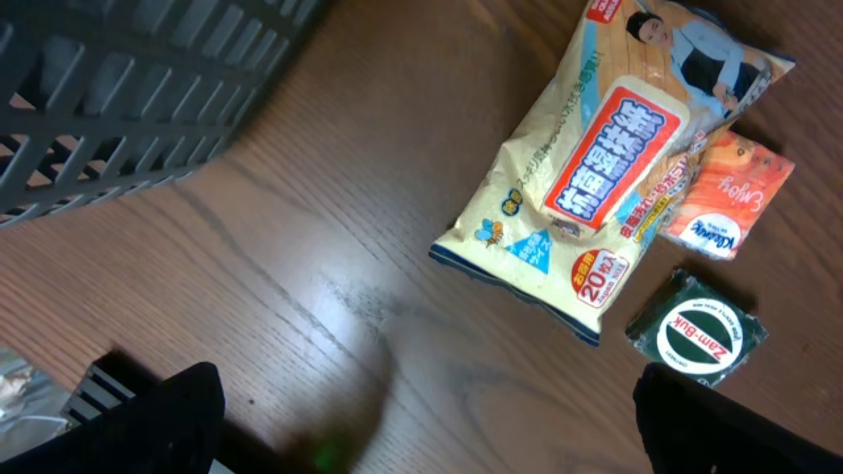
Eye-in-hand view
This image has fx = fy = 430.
Is the gap between the fingertips and the packet at pixel [744, 171] smaller than 20 inches? Write 1 for yes and 0 for no. 1
